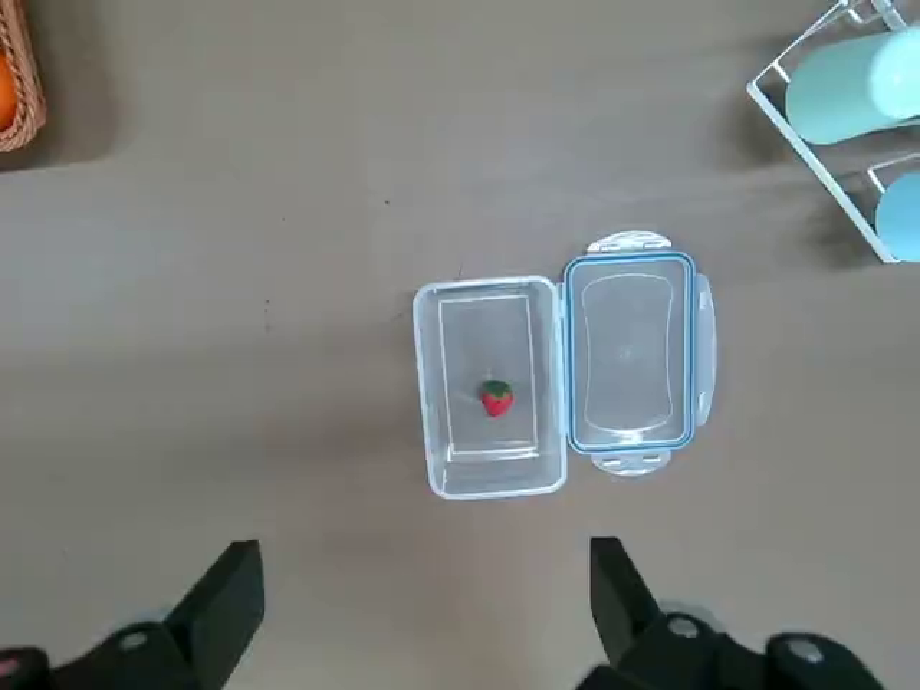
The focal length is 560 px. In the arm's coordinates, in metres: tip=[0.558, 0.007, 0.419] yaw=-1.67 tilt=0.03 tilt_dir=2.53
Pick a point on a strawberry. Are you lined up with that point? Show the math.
Strawberry: pixel (495, 398)
Where the gripper would land: (460, 344)
Gap right in the picture ≈ 0.034 m
Gap up in the picture ≈ -0.051 m
Picture right, in the arm's axes = (cos(yaw), sin(yaw)) = (cos(-1.67), sin(-1.67)) = (-0.099, -0.995)
Picture up, in the arm's axes = (-sin(yaw), cos(yaw)) = (0.995, -0.099)
Move = gap right × picture right + gap up × picture up = 0.034 × (-0.099, -0.995) + (-0.051) × (0.995, -0.099) = (-0.054, -0.029) m
Target = tip + move = (0.558, 0.007) + (-0.054, -0.029) = (0.504, -0.022) m
Distance to move = √((-0.054)² + (-0.029)²) = 0.061 m
Lined up (within 0.02 m)? 0.061 ≥ 0.02, so no
